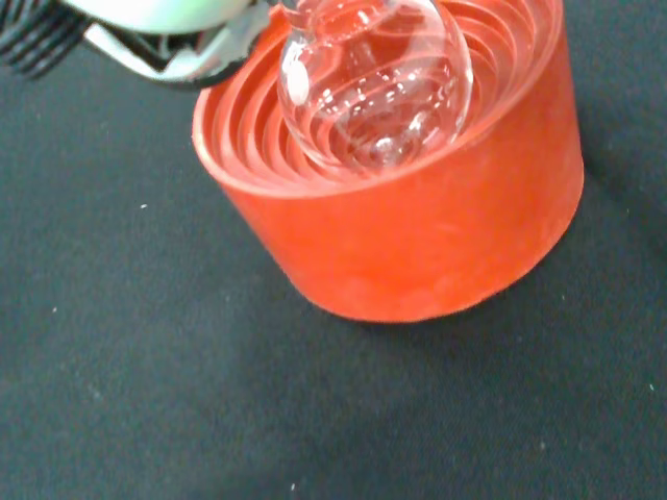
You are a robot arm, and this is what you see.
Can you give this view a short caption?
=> Round glass flask in a red ringed holder
In this image, which is closer: the stand near 417,230 or pixel 274,251?
=> stand near 417,230
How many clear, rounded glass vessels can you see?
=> One
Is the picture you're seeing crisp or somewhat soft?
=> Somewhat soft
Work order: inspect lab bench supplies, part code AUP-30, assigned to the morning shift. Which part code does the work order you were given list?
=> The work order lists part code AUP-30.
distance from camera to pixel 264,93? I need it in cm.
=> 18.0
